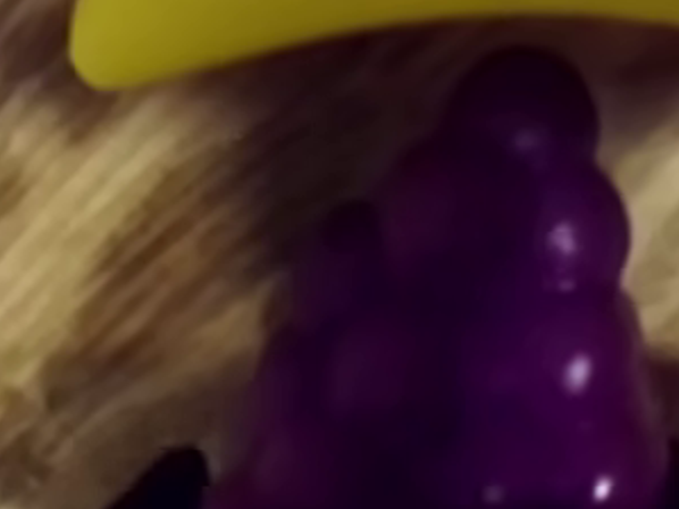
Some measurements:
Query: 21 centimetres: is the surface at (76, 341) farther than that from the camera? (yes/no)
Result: no
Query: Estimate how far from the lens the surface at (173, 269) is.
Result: about 14.7 centimetres
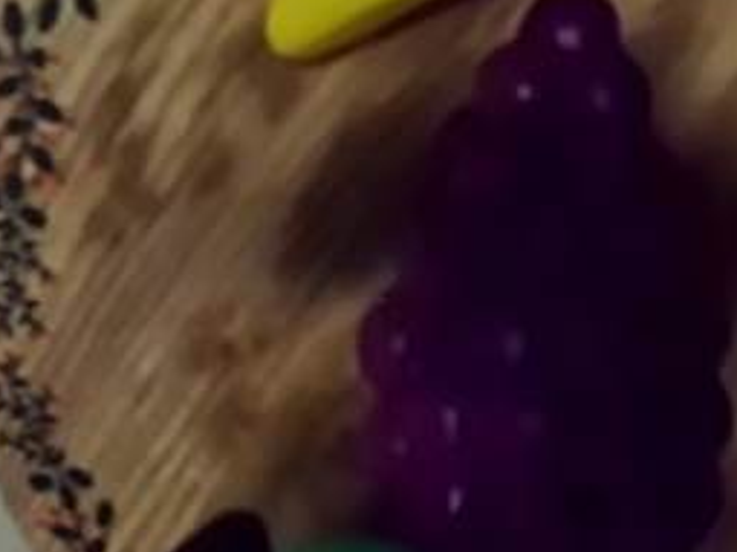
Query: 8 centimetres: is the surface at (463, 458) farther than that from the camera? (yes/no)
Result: yes
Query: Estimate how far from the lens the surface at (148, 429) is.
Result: about 27.3 centimetres
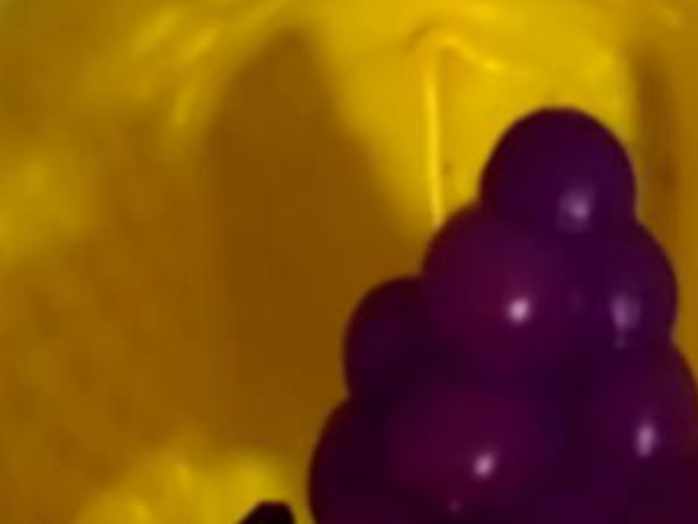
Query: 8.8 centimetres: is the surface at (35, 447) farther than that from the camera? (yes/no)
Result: yes
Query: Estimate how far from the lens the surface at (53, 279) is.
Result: about 18.6 centimetres
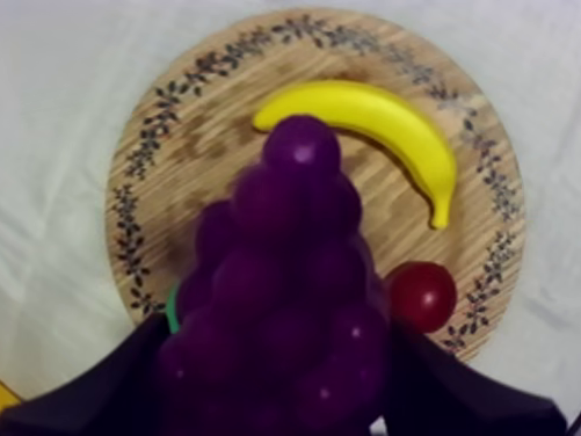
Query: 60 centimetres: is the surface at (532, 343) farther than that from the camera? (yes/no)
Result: no
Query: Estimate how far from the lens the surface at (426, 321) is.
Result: about 29.3 centimetres
